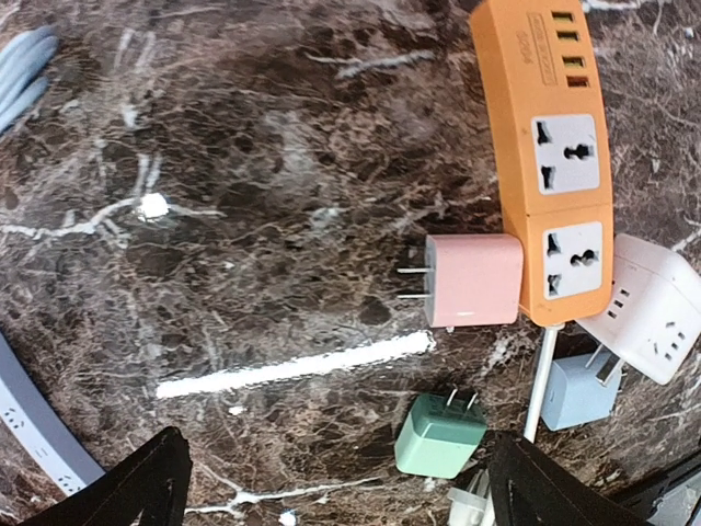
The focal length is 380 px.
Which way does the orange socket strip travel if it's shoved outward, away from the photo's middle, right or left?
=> right
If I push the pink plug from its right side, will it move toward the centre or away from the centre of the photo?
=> toward the centre
